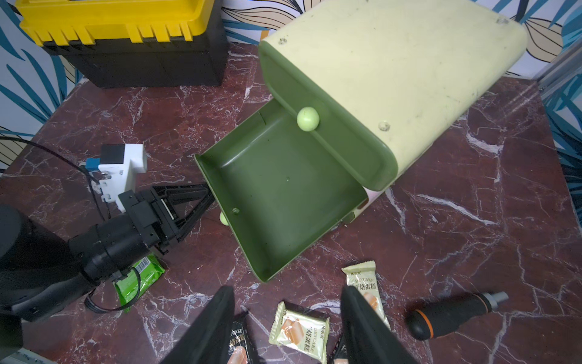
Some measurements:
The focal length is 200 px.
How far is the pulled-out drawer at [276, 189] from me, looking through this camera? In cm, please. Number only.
33.2

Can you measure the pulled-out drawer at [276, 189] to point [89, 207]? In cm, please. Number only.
38.4

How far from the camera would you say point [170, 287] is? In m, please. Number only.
0.340

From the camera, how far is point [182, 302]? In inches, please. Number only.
13.0

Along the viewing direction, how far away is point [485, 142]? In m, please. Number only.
0.409

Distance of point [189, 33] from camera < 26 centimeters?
No

